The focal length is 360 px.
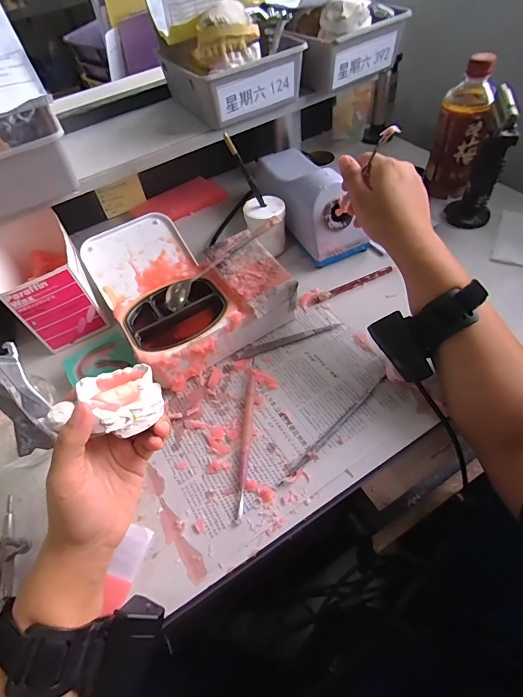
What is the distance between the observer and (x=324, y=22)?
1.613ft

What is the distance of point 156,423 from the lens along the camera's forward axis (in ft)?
0.942

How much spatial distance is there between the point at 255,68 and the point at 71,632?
58.9 centimetres

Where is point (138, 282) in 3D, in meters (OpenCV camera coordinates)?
(-0.159, -0.085, 0.466)

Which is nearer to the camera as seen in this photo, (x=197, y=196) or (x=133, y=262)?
(x=133, y=262)

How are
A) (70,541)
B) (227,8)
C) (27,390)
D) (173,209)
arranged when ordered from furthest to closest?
(173,209) → (227,8) → (27,390) → (70,541)

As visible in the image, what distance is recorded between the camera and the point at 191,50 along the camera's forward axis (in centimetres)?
49.4

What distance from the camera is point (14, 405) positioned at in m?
0.230

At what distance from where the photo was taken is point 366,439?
1.164 feet

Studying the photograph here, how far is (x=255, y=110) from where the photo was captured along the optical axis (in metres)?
0.486

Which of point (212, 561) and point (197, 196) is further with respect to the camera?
point (197, 196)

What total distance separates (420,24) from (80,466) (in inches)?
40.15

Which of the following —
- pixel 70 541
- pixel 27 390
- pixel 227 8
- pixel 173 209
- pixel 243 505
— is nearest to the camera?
pixel 70 541

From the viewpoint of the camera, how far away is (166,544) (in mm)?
317

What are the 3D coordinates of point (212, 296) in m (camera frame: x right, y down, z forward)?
(-0.057, -0.061, 0.423)

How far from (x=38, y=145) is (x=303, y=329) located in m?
0.346

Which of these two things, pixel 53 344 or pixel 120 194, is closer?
pixel 53 344

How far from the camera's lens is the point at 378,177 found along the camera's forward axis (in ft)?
1.133

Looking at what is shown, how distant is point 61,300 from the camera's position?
42.0 cm

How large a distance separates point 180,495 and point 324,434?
15.0cm

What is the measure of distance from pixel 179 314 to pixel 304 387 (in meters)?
0.165

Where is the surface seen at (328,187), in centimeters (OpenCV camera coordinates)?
(8.5, -20.4, 45.7)

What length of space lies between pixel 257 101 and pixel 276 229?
0.166 meters
